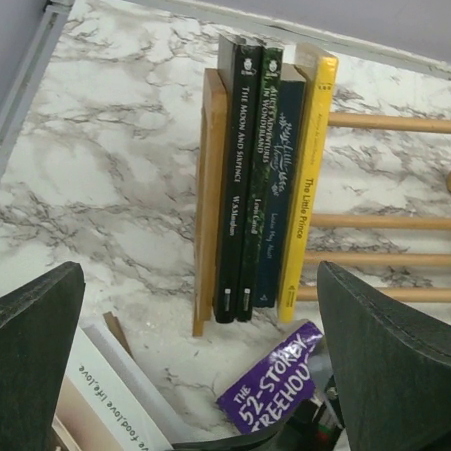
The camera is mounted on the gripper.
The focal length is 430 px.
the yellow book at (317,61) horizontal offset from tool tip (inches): 2.9 right
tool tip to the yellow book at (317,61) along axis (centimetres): 17.8
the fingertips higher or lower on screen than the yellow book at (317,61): lower
